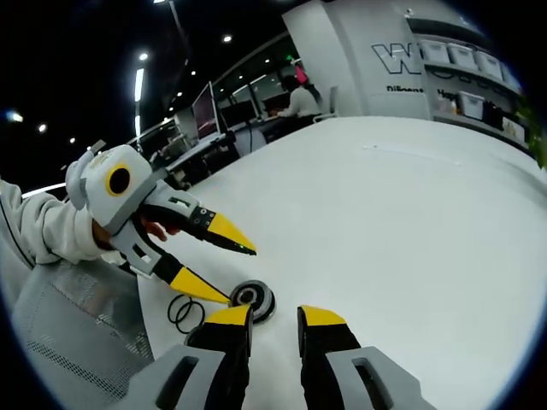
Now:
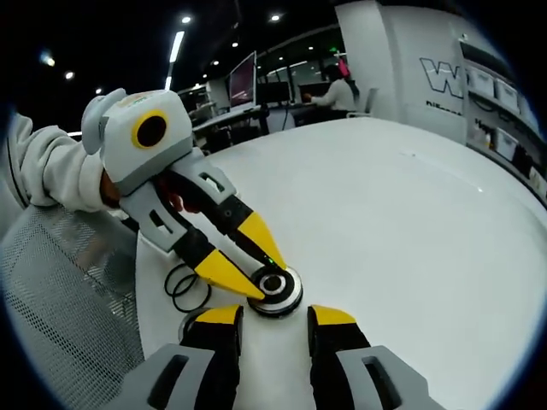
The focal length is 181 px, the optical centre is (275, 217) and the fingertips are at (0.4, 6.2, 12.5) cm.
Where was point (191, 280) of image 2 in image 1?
[187, 307]
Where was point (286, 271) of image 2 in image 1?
[257, 283]
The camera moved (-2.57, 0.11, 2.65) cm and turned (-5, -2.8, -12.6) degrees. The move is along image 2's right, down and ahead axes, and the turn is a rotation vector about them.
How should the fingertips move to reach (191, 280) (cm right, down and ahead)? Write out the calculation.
Same point in image 1: (187, 307)
Lens distortion: too large to triangulate
Estimated depth: about 16.1 cm
Right of the camera: about -8.6 cm
Down from the camera: about 6.4 cm
From the fingertips = (right, down, depth) - fingertips = (-8.6, 6.4, 16.1) - (0.4, 6.2, 12.5) = (-9.0, 0.2, 3.6) cm
Between the fingers? no
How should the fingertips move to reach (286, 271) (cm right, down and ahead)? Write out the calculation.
Same point in image 1: (257, 283)
Lens distortion: small
Without the rotation = (257, 283) rotated by (5, 2.8, 12.6) degrees = (254, 261)
Disparity in x = 254 - 286 = -32 px
Pixels from centre = 254 - 275 = -21 px
Depth = (focal length * move right - pixels from centre * move ahead) / disparity = (181 * (-2.57) - (-21) * 2.65) / (-32) = (-465.17 - (-55.65)) / (-32) = -409.52 / (-32) = 12.8 cm
Right of the camera = (x - centre x) * depth / focal length = (286 - 275) * 12.8 / 181 = 0.8 cm
Down from the camera = (y - centre y) * depth / focal length = (271 - 217) * 12.8 / 181 = 3.8 cm
From the fingertips = (right, down, depth) - fingertips = (0.8, 3.8, 12.8) - (0.4, 6.2, 12.5) = (0.4, -2.4, 0.3) cm
Between the fingers? no
